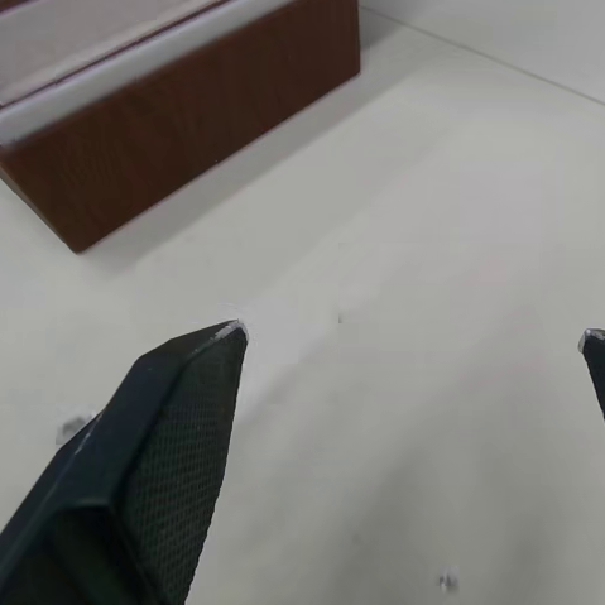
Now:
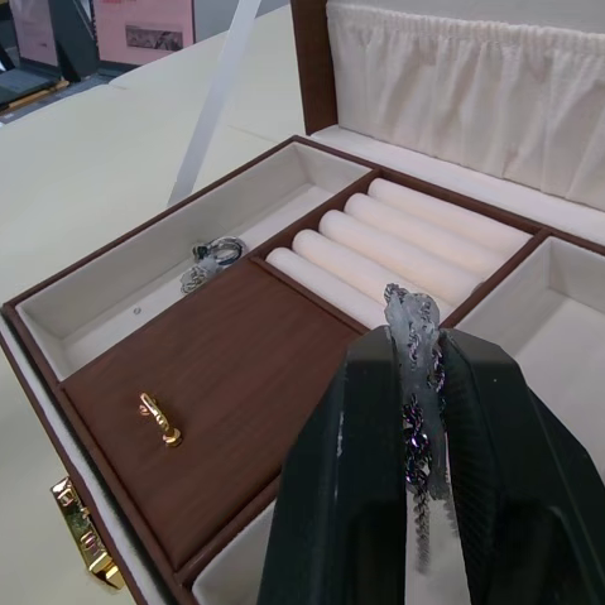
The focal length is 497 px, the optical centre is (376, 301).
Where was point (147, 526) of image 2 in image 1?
out of view
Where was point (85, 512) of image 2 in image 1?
out of view
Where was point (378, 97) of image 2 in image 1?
out of view
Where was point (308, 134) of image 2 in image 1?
out of view
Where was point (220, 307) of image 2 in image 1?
out of view
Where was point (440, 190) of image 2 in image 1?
out of view
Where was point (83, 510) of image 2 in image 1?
out of view
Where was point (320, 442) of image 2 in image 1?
on the gripper
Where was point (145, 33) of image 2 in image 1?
out of view
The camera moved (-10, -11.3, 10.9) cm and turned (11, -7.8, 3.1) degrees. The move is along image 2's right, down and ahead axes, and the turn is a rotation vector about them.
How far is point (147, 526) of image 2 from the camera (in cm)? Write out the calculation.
Match in image 1: out of view, so can't triangulate
Depth by eye ≈ 11.7 cm
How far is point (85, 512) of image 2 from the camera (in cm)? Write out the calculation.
Match in image 1: out of view, so can't triangulate
Depth by eye ≈ 13.3 cm
